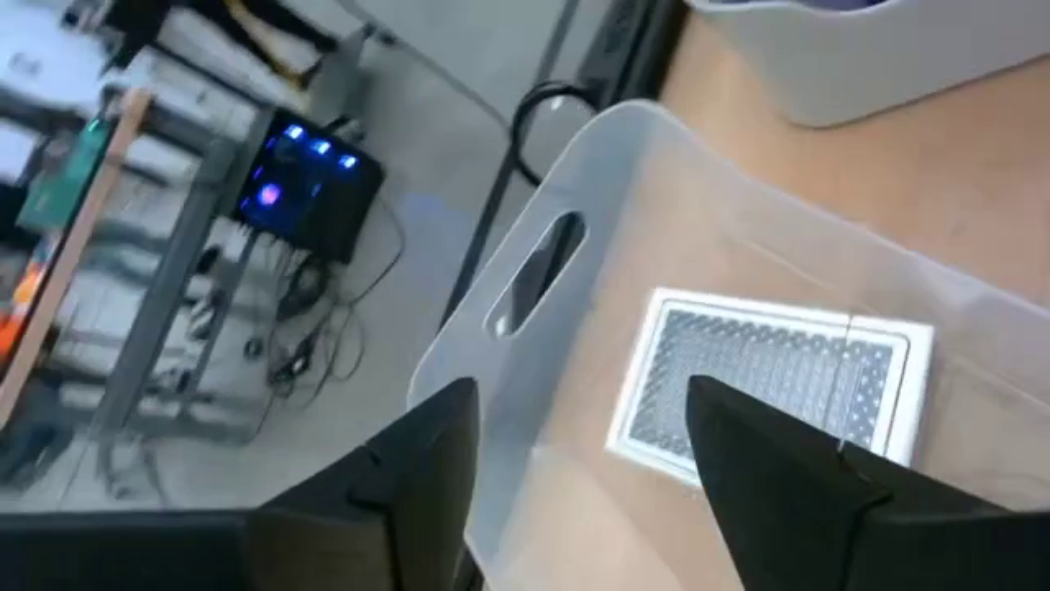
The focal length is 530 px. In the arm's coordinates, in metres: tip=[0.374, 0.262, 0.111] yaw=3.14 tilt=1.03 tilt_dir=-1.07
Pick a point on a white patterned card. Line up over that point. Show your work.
White patterned card: pixel (771, 386)
Spot straight below the gripper: (756, 471)
Error right in the picture ≈ 0.013 m
Error up in the picture ≈ 0.026 m
Picture right, in the arm's axes = (cos(yaw), sin(yaw)) = (cos(3.14), sin(3.14)) = (-1.000, 0.002)
Picture up, in the arm's axes = (-sin(yaw), cos(yaw)) = (-0.002, -1.000)
Move = error right × picture right + error up × picture up = 0.013 × (-1.000, 0.002) + 0.026 × (-0.002, -1.000) = (-0.013, -0.026) m
Target = tip + move = (0.374, 0.262) + (-0.013, -0.026) = (0.361, 0.236) m
Distance to move = √((-0.013)² + (-0.026)²) = 0.029 m
Lined up already (within 0.02 m)? 0.029 ≥ 0.02, so no
